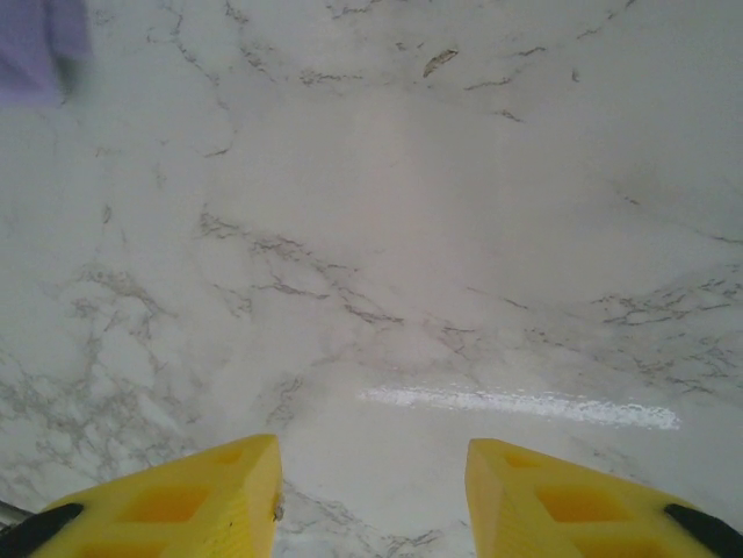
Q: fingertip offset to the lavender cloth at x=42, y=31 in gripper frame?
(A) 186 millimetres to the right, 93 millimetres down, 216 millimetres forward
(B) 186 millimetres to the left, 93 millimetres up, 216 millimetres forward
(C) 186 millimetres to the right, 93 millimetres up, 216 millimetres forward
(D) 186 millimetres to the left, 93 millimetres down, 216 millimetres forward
(B) 186 millimetres to the left, 93 millimetres up, 216 millimetres forward
